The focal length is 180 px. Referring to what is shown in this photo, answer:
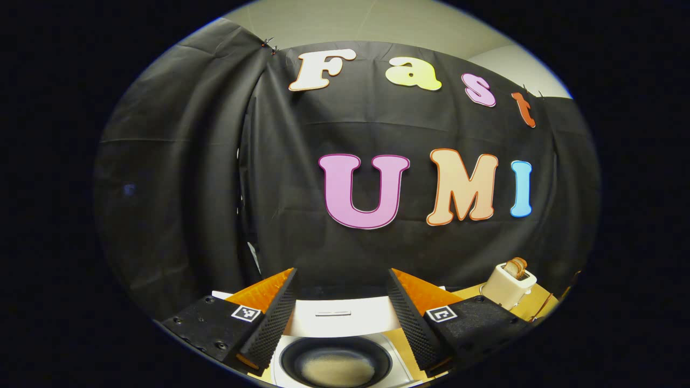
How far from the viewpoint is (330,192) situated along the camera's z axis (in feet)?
1.883

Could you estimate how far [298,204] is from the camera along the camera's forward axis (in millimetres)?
578

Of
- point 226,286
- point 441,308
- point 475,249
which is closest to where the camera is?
point 441,308

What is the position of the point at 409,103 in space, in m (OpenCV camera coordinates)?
(0.239, -0.376, 0.504)

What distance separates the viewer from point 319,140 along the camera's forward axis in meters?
0.571

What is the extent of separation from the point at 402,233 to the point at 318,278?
37.2cm

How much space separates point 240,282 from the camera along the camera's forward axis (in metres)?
0.487

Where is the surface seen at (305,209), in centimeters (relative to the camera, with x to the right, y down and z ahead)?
(-12.7, 5.5, 57.8)

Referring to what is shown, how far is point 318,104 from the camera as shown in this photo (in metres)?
0.558

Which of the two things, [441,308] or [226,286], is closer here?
[441,308]

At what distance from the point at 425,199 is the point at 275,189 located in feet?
1.695

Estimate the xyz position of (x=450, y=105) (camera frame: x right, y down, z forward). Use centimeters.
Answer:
(40.9, -39.2, 47.5)

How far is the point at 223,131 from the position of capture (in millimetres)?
435

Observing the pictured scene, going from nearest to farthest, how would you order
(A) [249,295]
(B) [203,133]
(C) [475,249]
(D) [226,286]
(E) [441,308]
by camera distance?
(E) [441,308], (A) [249,295], (B) [203,133], (D) [226,286], (C) [475,249]

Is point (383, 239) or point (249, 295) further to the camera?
point (383, 239)

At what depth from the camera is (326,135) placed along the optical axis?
22.30 inches

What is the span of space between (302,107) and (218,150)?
1.168ft

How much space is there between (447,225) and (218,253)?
2.643 ft

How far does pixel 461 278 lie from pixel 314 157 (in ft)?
2.737

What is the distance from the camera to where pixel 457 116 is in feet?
1.566

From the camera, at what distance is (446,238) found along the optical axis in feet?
1.770

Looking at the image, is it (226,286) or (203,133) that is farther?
(226,286)

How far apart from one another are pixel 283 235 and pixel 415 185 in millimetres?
503
